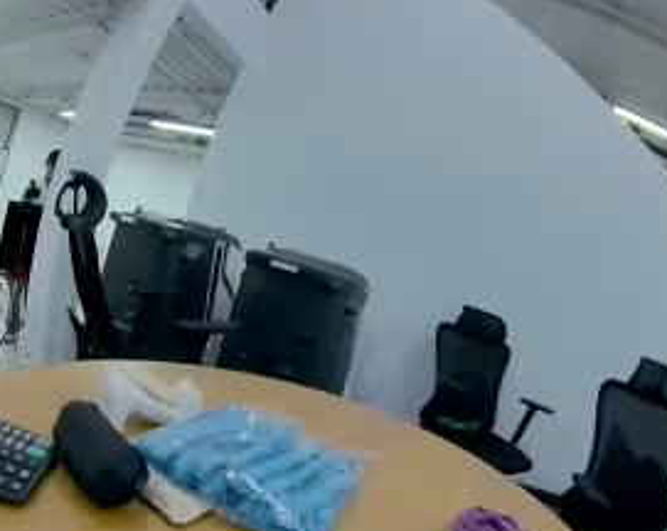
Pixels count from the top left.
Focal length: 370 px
From the look of it, the surface at (626, 298) is 1.88 m from the camera.
From the viewpoint of this photo, the surface at (520, 394) is 1.98 m away.
Straight-line distance, the surface at (626, 298) to the surface at (274, 185): 2.42 m.
From where the picture was taken, the surface at (338, 77) is about 2.60 m away.
In this photo, of the surface at (264, 129) and the surface at (183, 421), the one closer to the camera is the surface at (183, 421).
The camera is separated from the surface at (601, 426) by 1.12 m.
The surface at (274, 185) has a depth from the camera of 2.62 m.
distance from the surface at (338, 77) to the surface at (183, 421) is roughly 2.60 m
